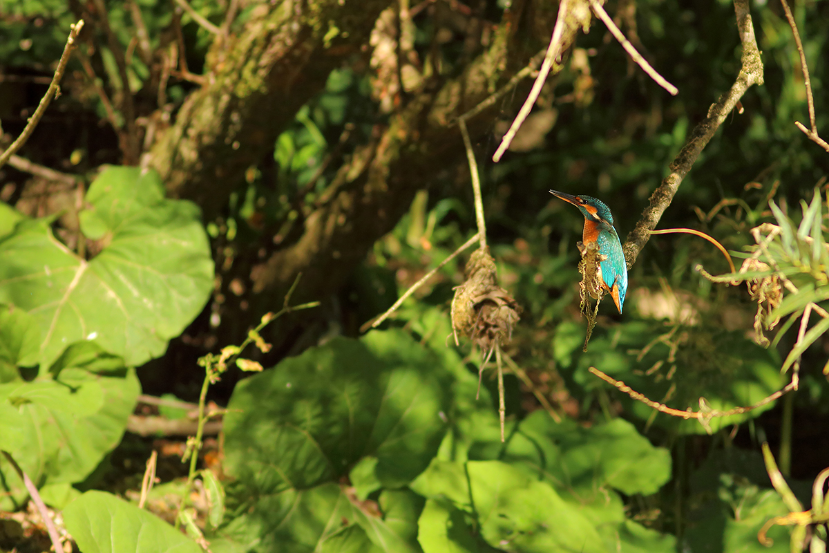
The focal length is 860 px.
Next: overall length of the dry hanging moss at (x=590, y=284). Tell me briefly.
Roughly 11.5 cm at its longest.
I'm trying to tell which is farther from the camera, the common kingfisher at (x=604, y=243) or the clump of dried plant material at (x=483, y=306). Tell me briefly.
The clump of dried plant material is deeper.
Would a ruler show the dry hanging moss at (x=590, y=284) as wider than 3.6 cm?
no
